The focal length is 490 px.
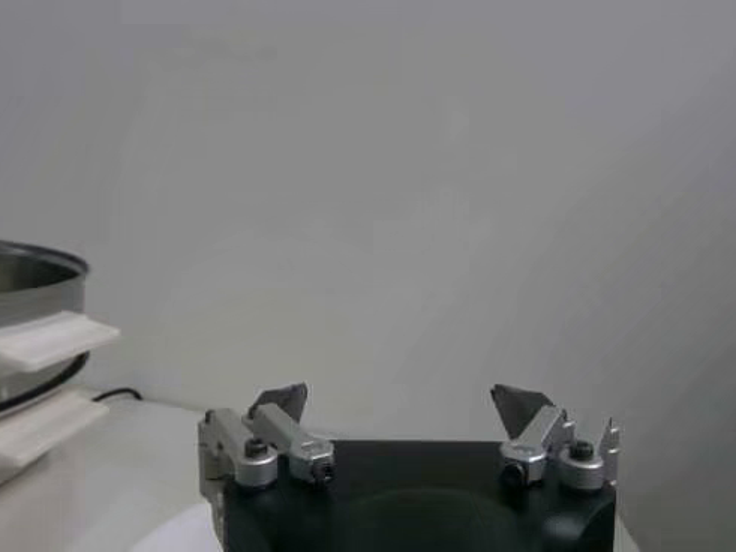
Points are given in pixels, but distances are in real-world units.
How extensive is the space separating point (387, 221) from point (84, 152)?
406 mm

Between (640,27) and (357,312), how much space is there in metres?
0.440

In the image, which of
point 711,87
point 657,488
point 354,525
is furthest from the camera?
point 657,488

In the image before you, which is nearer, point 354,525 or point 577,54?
point 354,525

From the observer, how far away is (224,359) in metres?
0.639

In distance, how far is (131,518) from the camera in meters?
0.439

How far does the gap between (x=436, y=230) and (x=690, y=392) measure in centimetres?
34.5

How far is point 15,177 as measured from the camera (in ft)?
2.159

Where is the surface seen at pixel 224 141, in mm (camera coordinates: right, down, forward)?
(-178, -166, 611)

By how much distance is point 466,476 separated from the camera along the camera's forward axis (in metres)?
0.147

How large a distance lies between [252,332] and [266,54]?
0.339 metres

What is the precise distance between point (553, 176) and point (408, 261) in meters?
0.190

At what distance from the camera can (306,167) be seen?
59.4 centimetres

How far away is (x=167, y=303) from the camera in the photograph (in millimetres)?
644

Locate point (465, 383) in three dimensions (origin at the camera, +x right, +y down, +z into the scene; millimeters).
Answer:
(118, 130, 591)

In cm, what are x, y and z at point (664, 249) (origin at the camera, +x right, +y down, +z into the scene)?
(32.9, -2.9, 53.3)

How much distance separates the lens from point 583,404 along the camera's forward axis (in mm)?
571

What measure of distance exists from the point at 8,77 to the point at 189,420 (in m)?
0.502

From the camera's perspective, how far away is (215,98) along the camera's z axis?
1.989ft

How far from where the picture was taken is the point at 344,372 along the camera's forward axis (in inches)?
24.20

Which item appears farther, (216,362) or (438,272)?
(216,362)

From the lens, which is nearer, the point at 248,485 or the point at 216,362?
the point at 248,485

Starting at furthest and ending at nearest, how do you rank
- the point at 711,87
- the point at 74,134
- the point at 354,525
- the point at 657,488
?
1. the point at 74,134
2. the point at 657,488
3. the point at 711,87
4. the point at 354,525
